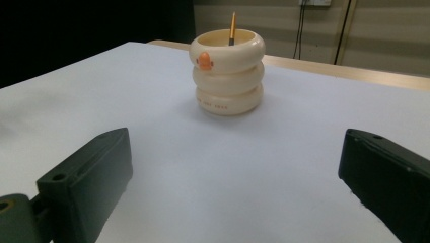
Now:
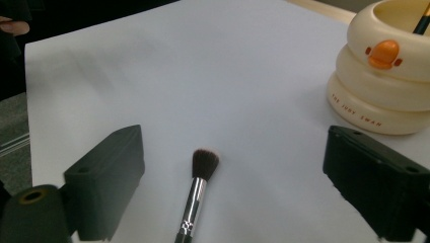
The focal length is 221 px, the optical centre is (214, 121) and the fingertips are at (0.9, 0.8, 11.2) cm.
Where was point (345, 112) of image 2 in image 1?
[207, 107]
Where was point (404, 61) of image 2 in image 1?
[215, 62]
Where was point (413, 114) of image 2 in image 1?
[243, 95]
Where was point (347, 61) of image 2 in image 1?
[196, 73]
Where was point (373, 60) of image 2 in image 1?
[202, 66]
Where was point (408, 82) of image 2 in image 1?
[227, 75]
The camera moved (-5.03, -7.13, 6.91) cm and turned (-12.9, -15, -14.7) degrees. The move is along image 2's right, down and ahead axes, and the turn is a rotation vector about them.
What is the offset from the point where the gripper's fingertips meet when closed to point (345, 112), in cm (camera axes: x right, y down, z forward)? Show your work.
Same point in image 1: (207, 107)
Lens distortion: small
Without the rotation = (207, 107) rotated by (12.9, 15, 14.7) degrees = (277, 61)
Parallax in x = 277 − 345 = -68 px
Pixels from centre = 277 − 214 = 63 px
Depth = (focal length × move right − pixels from centre × move ahead) / parallax = (221 × (-5.03) − 63 × 6.91) / (-68) = (-1111.63 − 435.33) / (-68) = -1546.96 / (-68) = 22.7 cm
Right of the camera = (x − centre x) × depth / focal length = (345 − 214) × 22.7 / 221 = 13.5 cm
Down from the camera = (y − centre y) × depth / focal length = (112 − 121) × 22.7 / 221 = -0.9 cm
From the fingertips = (right, down, depth) − fingertips = (13.5, -0.9, 22.7) − (0.9, 0.8, 11.2) = (12.6, -1.7, 11.5) cm
Between the fingers? no
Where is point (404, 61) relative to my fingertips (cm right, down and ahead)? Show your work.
Same point in image 1: (215, 62)
Lens distortion: small
Without the rotation = (215, 62) rotated by (12.9, 15, 14.7) degrees = (301, 11)
Parallax in x = 301 − 404 = -103 px
Pixels from centre = 301 − 214 = 87 px
Depth = (focal length × move right − pixels from centre × move ahead) / parallax = (221 × (-5.03) − 87 × 6.91) / (-103) = (-1111.63 − 601.17) / (-103) = -1712.8 / (-103) = 16.6 cm
Right of the camera ≈ 14.4 cm
Down from the camera ≈ -4.6 cm
From the fingertips = (right, down, depth) − fingertips = (14.4, -4.6, 16.6) − (0.9, 0.8, 11.2) = (13.5, -5.4, 5.4) cm
Between the fingers? no
